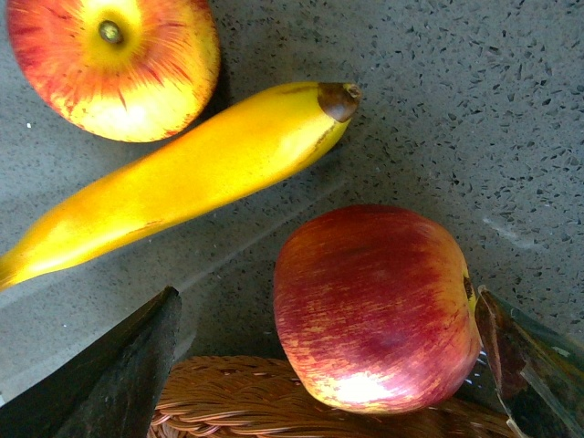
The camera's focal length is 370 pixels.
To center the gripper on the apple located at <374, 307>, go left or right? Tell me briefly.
Confirmed: right.
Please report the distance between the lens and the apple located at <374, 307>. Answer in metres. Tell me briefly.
The apple located at <374, 307> sits about 0.10 m away.
